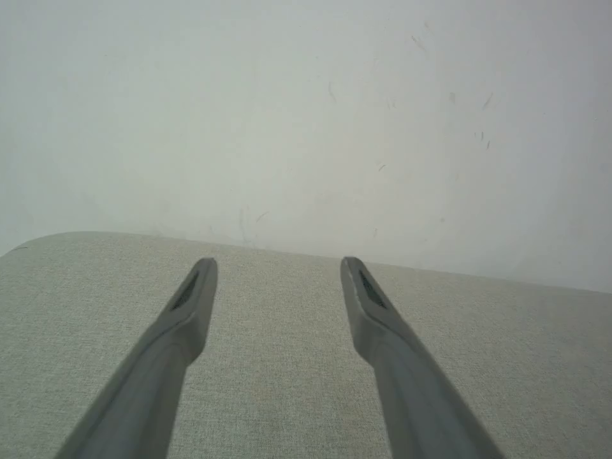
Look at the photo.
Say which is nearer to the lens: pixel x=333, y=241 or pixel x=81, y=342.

pixel x=81, y=342

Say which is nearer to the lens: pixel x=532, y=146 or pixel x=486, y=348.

pixel x=486, y=348

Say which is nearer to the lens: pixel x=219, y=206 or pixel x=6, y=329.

pixel x=6, y=329

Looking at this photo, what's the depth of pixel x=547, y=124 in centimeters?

56.0

